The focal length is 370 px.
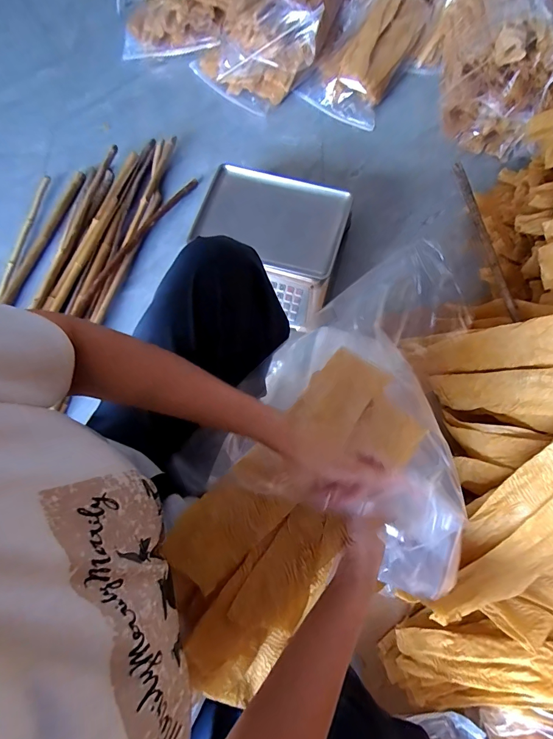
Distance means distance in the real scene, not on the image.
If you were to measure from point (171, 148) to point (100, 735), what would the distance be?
3.664 ft

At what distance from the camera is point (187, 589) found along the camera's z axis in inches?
13.89

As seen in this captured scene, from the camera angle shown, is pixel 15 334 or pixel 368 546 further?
pixel 368 546

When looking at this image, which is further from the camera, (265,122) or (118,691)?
(265,122)

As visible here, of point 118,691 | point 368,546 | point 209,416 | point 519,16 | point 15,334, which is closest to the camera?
point 118,691

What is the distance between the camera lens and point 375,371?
483mm

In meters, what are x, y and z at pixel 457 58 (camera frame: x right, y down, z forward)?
(0.419, -0.714, 0.868)

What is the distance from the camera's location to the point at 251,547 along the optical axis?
0.375 meters

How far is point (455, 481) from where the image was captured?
0.455 m

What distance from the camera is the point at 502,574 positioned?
54.7 centimetres

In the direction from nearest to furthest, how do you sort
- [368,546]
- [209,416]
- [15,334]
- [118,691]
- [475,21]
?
[118,691], [15,334], [209,416], [368,546], [475,21]

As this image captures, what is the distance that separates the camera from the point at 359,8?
995mm

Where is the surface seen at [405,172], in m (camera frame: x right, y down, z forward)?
(0.343, -0.515, 0.984)

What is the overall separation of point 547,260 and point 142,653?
0.744 meters

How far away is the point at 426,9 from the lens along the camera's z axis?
38.45 inches

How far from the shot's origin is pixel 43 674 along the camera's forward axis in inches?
6.59

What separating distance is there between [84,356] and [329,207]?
68.9 centimetres

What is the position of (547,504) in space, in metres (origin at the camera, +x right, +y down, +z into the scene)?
(0.388, 0.195, 0.508)

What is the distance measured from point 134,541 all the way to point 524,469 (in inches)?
21.37

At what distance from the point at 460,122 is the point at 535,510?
0.904m

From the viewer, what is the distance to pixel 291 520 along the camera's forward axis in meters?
0.402

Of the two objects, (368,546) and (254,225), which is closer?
(368,546)

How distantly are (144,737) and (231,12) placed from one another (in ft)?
4.285
